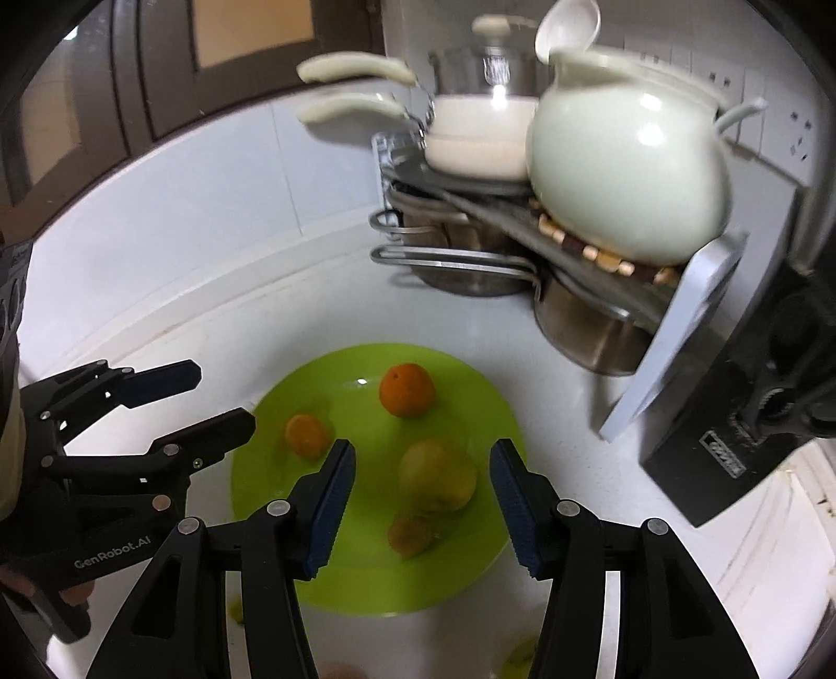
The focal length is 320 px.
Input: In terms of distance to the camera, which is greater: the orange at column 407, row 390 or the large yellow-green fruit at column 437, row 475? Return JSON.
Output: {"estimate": "orange"}
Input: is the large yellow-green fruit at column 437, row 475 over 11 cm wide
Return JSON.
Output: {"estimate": false}
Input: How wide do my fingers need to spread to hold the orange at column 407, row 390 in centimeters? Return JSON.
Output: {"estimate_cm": 4}
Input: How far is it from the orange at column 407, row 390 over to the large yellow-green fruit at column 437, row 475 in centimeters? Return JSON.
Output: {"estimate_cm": 7}
